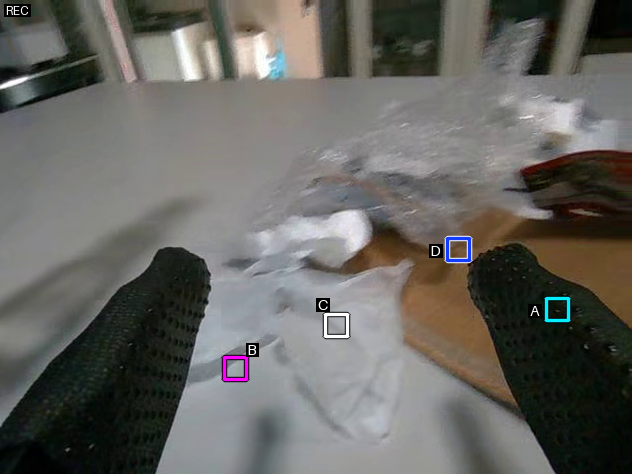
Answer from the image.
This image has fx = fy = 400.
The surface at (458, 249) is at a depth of 0.24 m.
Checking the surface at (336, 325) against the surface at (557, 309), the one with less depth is the surface at (557, 309).
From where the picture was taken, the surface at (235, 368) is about 0.19 m away.
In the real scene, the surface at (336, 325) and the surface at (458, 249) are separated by 0.10 m, point to point.
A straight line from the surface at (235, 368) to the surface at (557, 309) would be 0.15 m long.
